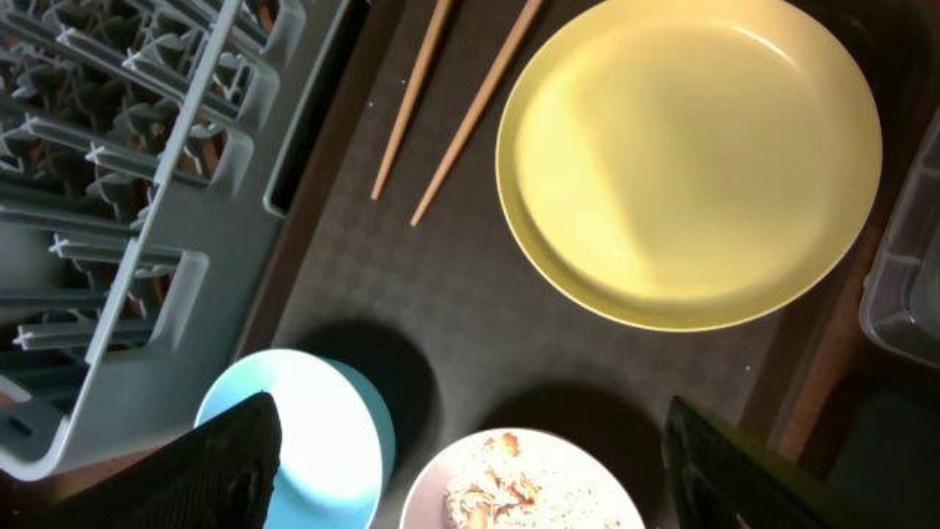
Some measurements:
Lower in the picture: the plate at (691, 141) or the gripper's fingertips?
the gripper's fingertips
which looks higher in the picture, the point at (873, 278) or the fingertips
the point at (873, 278)
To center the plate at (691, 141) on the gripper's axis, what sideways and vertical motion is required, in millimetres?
right: 123mm, then up: 23mm
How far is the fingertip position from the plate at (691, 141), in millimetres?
around 231mm
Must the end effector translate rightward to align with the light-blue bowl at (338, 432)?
no
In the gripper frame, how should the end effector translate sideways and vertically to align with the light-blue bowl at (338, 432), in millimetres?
left: 79mm, then down: 145mm
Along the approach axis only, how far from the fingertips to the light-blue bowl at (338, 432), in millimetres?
around 150mm
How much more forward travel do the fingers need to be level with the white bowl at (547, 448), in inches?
around 4.7in
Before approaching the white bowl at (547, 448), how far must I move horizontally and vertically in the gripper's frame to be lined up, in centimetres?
right: 4.3cm, then down: 12.6cm
